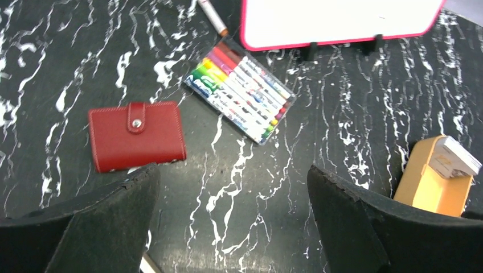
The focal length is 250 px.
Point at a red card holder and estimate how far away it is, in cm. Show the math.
Pixel: (135, 130)
Opposite edges: (90, 141), (181, 127)
Apparent size = √((181 - 90)² + (141 - 127)²) = 92 px
Actual size ≈ 10.4 cm
Distance from the camera = focal length · actual size / apparent size = 250 · 10.4 / 92 = 28.3 cm
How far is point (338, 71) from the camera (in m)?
0.444
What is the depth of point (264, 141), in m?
0.357
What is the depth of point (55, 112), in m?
0.292
